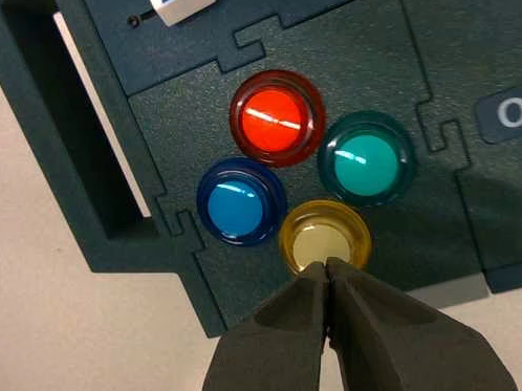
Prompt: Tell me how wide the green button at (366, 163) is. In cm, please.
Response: 2.0 centimeters

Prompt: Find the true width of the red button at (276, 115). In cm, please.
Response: 3.1 centimeters

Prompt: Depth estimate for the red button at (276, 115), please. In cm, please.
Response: 14.4 centimeters

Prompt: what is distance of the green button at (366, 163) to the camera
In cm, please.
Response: 14.3 centimeters

